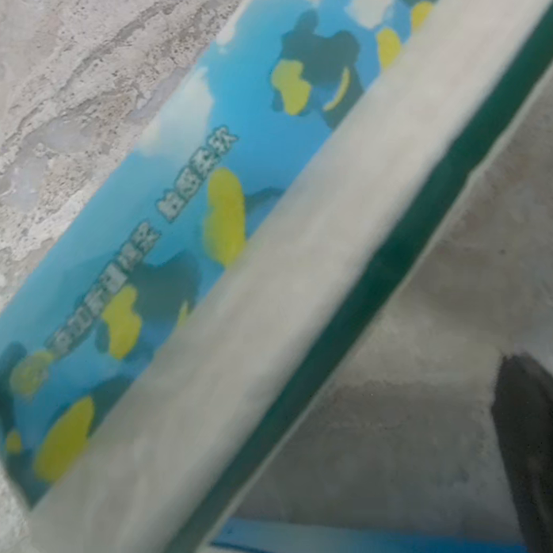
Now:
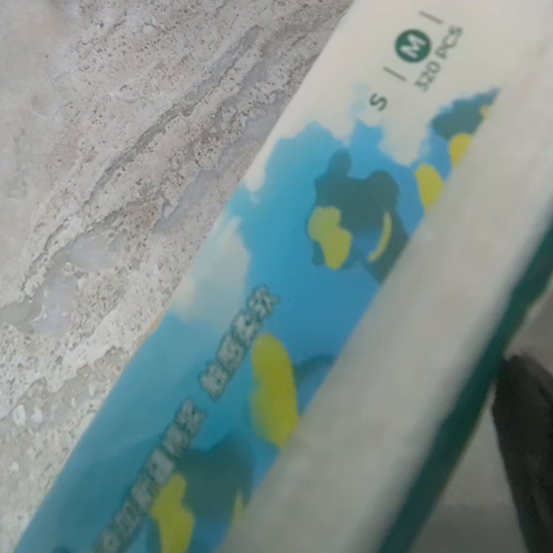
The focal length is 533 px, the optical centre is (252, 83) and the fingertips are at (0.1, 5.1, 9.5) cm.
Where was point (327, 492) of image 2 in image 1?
[265, 305]
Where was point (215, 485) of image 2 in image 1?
[164, 294]
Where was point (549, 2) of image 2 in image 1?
out of view
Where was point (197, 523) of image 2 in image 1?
[144, 325]
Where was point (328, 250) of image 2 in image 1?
[287, 98]
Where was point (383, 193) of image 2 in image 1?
[345, 51]
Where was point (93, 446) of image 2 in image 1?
[52, 261]
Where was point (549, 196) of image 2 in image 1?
[500, 63]
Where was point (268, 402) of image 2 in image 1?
[219, 226]
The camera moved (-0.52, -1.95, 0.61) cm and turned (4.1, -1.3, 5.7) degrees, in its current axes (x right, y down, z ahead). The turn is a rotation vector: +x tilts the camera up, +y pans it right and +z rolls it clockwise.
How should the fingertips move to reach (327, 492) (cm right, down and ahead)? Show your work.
Match in image 1: (265, 305)
Lens distortion: small
Corrected for the turn = (265, 305) rotated by (-4.1, 1.3, -5.7) degrees = (302, 348)
Shift in y = 348 - 492 = -144 px
Pixels from centre = 348 - 83 = 265 px
Depth = (focal length * move down - pixels from centre * move ahead) / shift = (533 * (-1.95) - 265 * 0.61) / (-144) = (-1039.35 - 161.65) / (-144) = -1201 / (-144) = 8.3 cm
Right of the camera ~ 1.2 cm
Down from the camera ~ 6.0 cm
From the fingertips = (right, down, depth) - fingertips = (1.2, 6.0, 8.3) - (0.1, 5.1, 9.5) = (1.1, 0.9, -1.2) cm
Between the fingers? yes
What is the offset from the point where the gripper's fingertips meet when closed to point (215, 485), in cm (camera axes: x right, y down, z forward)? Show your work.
Match in image 1: (164, 294)
Lens distortion: small, but non-square pixels can throw off triangulation
Depth by eye ~ 9.1 cm
Right of the camera ~ -0.6 cm
Down from the camera ~ 6.4 cm
From the fingertips = (right, down, depth) - fingertips = (-0.6, 6.4, 9.1) - (0.1, 5.1, 9.5) = (-0.7, 1.3, -0.4) cm
Between the fingers? yes
